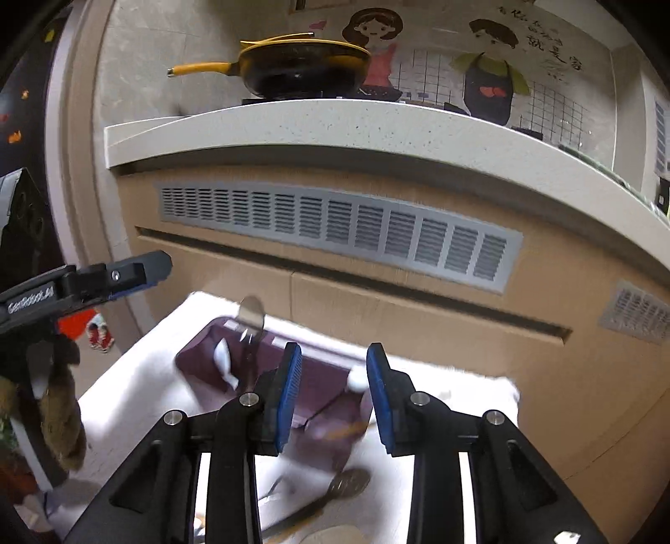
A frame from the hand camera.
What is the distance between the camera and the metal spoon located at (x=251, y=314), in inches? Estimated at 9.6 inches.
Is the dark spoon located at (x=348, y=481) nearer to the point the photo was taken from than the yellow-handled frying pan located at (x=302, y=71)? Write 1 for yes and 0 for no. 1
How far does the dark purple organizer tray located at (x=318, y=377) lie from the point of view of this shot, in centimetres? 23.2 centimetres.
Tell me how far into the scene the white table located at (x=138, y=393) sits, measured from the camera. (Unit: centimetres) I'd say 25.9 centimetres.
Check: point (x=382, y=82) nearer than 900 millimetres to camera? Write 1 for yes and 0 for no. 1
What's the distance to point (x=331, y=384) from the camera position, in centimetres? About 22.6 centimetres from the camera.
